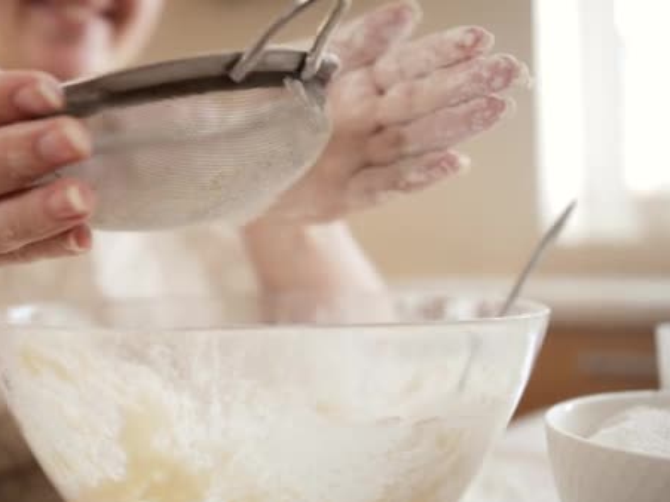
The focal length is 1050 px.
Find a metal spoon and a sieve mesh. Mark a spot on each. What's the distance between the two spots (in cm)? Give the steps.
Metal spoon: at (522, 279), depth ≈ 48.1 cm
Sieve mesh: at (201, 153), depth ≈ 42.8 cm
Difference in the image plane ≈ 15.6 cm
Depth difference = 48.1 − 42.8 = 5.3 cm
Straight-line distance = √(difference in the image plane² + depth difference²) = √(15.6² + 5.3²) = 16.5 cm
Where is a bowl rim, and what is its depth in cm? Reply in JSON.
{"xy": [522, 314], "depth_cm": 43.8}
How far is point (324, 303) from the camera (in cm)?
55.5
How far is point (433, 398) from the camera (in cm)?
39.5
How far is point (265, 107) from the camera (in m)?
0.411
